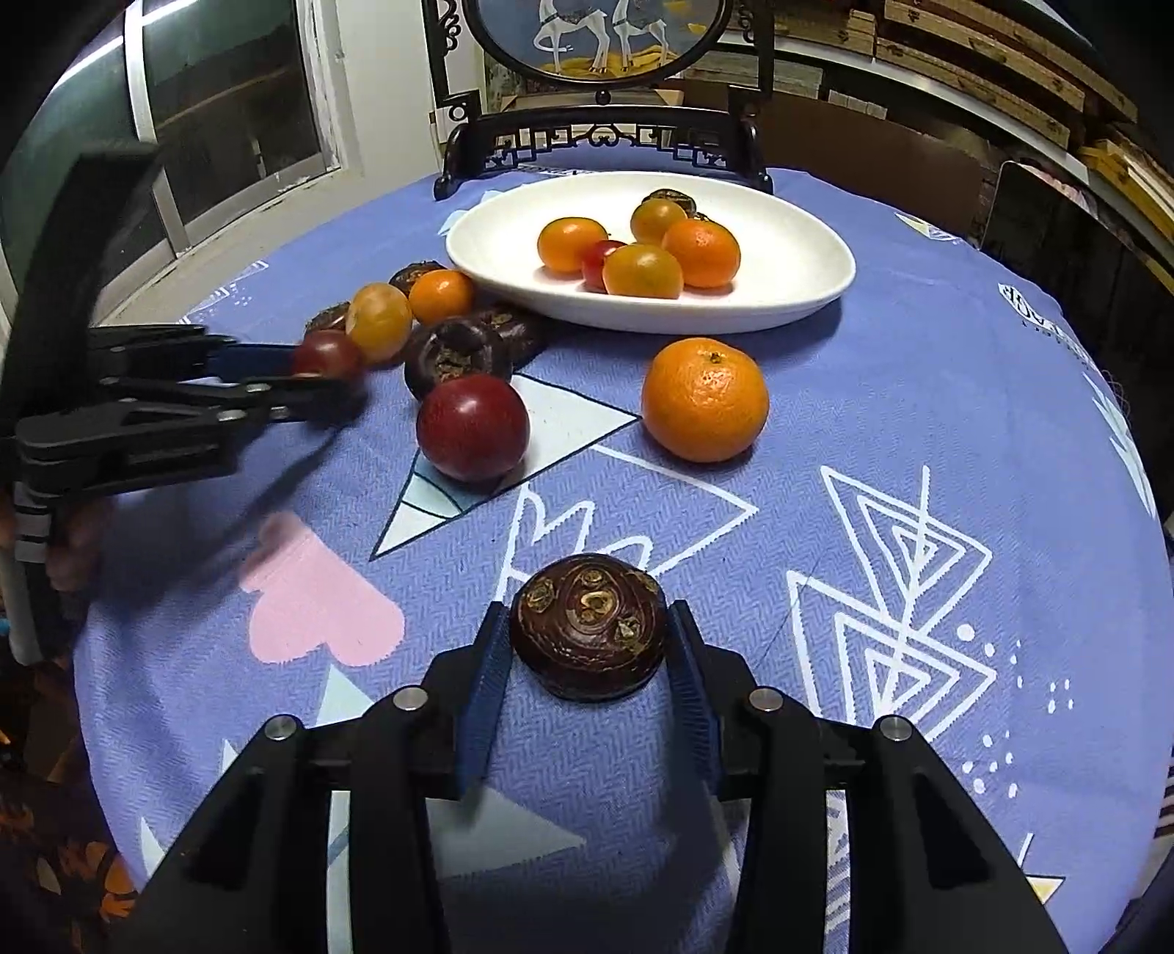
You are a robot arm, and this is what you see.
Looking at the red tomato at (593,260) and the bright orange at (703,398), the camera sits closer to the bright orange.
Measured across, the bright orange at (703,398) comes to 4 centimeters.
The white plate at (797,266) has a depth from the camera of 24 centimeters.
